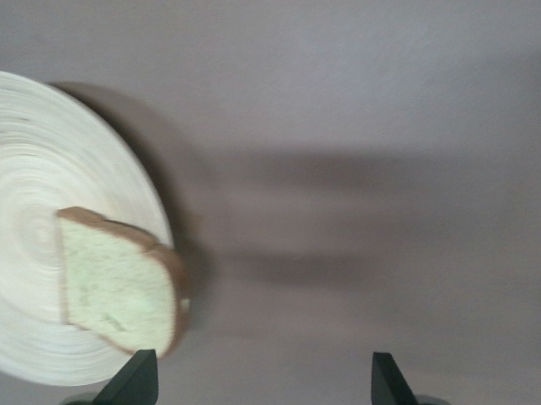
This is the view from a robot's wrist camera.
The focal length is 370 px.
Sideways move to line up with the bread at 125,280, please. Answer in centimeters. 12.7 cm to the left
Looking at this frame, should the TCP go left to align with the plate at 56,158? yes
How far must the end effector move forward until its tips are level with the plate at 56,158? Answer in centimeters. 16.9 cm
